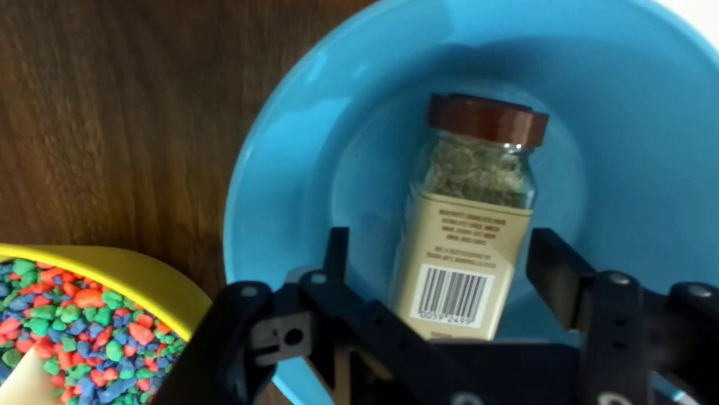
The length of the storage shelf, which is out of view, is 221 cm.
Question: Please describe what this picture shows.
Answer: A black robotic gripper is positioned over a spice jar with a brown lid lying in a blue bowl, beside a yellow container of multicoloured pebbles on a dark wooden surface.

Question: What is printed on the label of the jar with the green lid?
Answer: The lid is brown; text and a barcode.

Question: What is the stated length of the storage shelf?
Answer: 221 cm

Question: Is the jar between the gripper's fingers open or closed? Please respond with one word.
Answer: Closed

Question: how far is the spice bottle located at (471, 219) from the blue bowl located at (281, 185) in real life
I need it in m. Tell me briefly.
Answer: Around 0.070 m, point to point.

